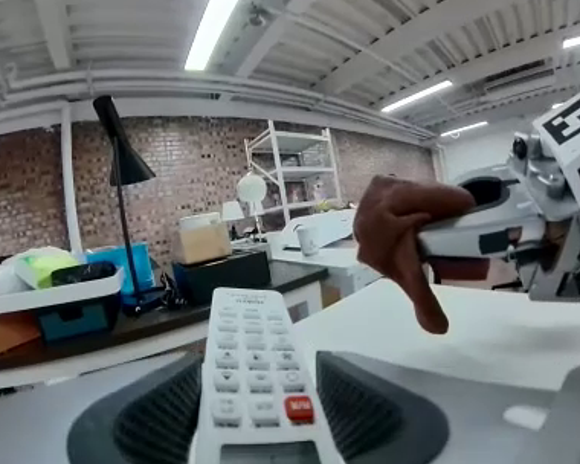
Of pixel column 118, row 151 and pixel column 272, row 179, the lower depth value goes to pixel column 118, row 151.
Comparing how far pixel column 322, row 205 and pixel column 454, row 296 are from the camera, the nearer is pixel column 454, row 296.
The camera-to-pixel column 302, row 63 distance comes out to 9.1 ft.
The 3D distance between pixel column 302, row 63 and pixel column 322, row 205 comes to 8.7 ft.
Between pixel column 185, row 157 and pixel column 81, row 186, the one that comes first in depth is pixel column 81, row 186.
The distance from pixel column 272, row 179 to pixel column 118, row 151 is 7.1 ft.
